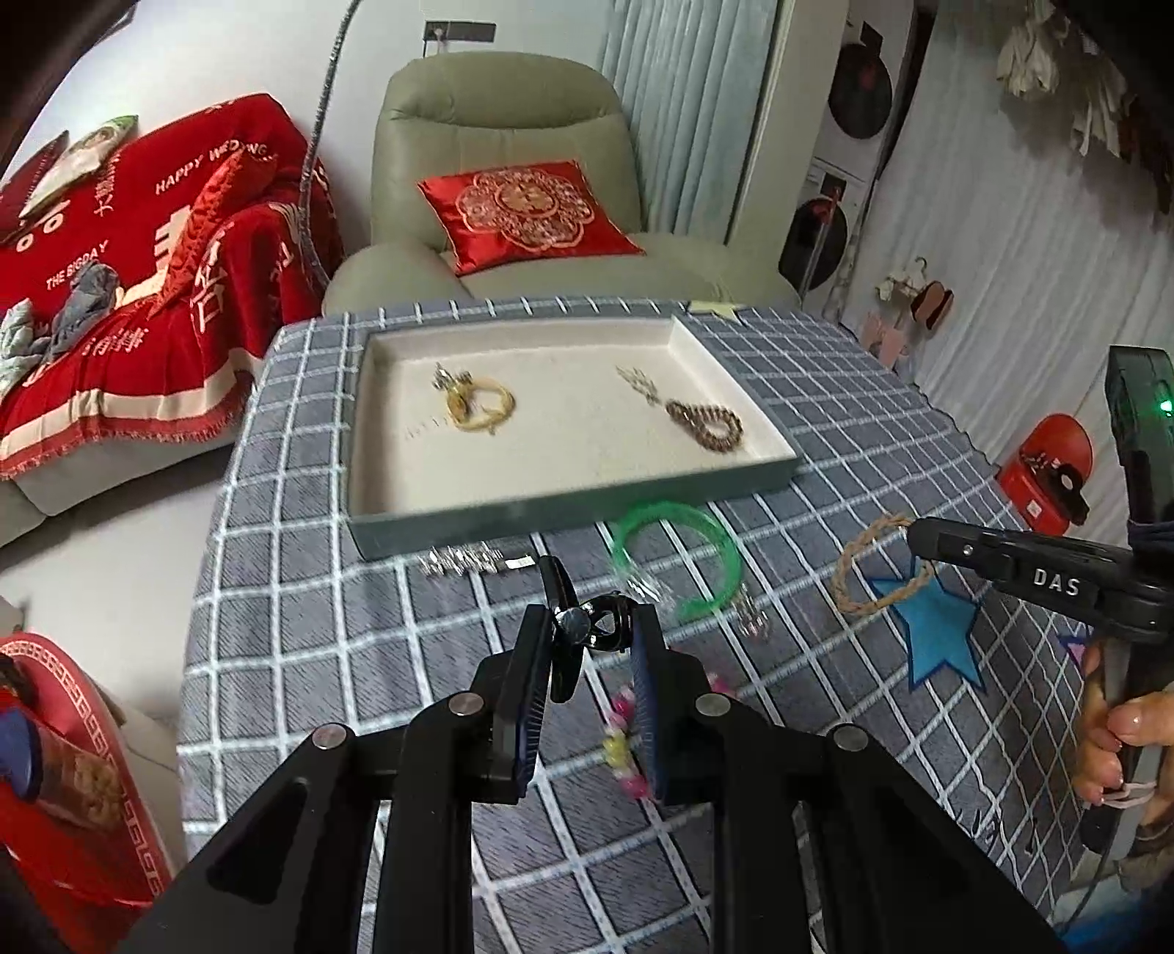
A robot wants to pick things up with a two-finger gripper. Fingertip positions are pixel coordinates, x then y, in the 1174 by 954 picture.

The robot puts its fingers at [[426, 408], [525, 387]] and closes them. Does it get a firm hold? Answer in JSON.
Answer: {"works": true}

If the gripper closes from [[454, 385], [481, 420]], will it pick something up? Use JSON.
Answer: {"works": false, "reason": "too_narrow"}

